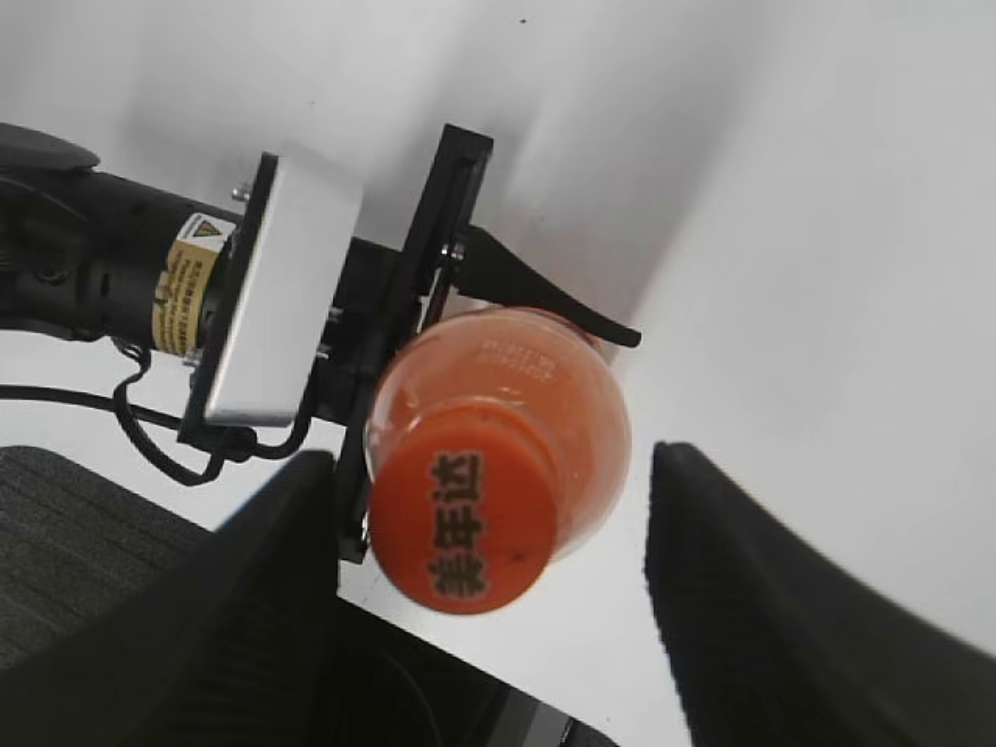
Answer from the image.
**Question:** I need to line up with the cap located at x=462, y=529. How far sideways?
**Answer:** 5 millimeters left

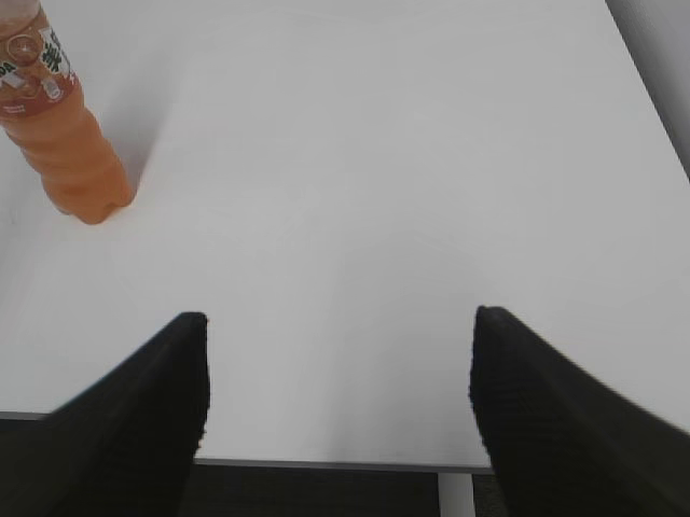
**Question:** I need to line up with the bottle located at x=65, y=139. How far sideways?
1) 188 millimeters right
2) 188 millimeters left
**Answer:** 2)

